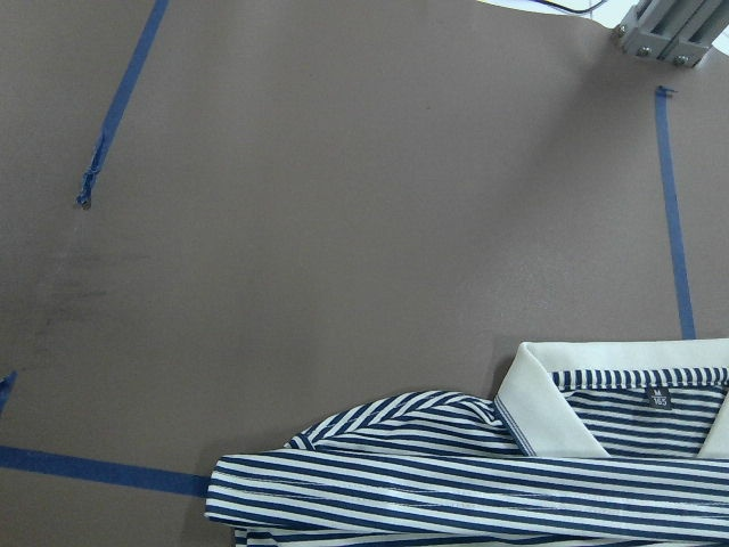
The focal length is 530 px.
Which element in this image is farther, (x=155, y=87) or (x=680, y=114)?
(x=680, y=114)

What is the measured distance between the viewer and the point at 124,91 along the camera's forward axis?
1.194 feet

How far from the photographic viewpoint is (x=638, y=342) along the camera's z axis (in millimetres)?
338

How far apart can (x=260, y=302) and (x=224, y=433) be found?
7.7 cm

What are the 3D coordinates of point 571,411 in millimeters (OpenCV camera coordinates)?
(120, 79, 308)

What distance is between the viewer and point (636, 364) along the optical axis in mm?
331

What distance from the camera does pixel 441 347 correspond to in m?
0.323

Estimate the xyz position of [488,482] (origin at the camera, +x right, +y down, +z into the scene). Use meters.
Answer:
(0.067, 0.111, 0.287)

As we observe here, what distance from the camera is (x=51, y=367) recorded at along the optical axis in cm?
28.7

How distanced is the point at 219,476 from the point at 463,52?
13.89 inches

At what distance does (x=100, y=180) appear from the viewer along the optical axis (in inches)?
13.19

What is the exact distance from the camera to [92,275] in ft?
1.019

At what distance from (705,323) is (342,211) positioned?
0.836ft

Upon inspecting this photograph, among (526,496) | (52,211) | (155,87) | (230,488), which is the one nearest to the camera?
(230,488)

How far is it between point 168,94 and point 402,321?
227 mm

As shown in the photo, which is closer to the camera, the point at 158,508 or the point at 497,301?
the point at 158,508

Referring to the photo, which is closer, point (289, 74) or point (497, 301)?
point (497, 301)

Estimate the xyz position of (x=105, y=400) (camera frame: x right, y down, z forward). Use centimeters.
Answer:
(-14.0, 6.7, 28.5)

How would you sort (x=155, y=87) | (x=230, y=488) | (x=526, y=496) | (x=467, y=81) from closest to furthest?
1. (x=230, y=488)
2. (x=526, y=496)
3. (x=155, y=87)
4. (x=467, y=81)

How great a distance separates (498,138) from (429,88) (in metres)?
0.065

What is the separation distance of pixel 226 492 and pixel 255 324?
0.093 meters

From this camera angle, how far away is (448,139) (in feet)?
1.263

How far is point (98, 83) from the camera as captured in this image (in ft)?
1.195
